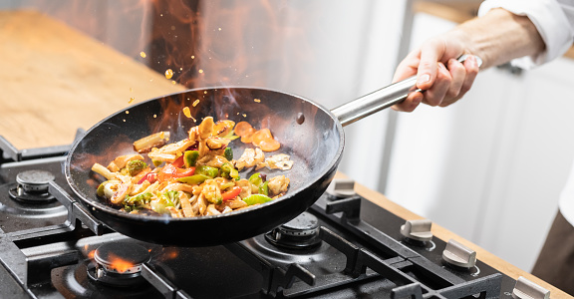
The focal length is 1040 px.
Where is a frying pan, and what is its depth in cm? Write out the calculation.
Location: (235, 105)
Endpoints: (71, 185), (406, 96)
Size in the image = sqrt((406 - 71)^2 + (185 - 96)^2) = 347 px
True size ≈ 37.7 cm
Distance = focal length * true size / size in the image = 1040 * 37.7 / 347 = 113.0 cm
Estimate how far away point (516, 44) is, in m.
1.40
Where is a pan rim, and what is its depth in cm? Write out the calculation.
Location: (167, 219)
Endpoints: (68, 183), (343, 138)
Size in the image = sqrt((343 - 68)^2 + (183 - 138)^2) = 279 px
True size ≈ 26.2 cm
Distance = focal length * true size / size in the image = 1040 * 26.2 / 279 = 97.7 cm
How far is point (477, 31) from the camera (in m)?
1.37
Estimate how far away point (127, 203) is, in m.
1.05
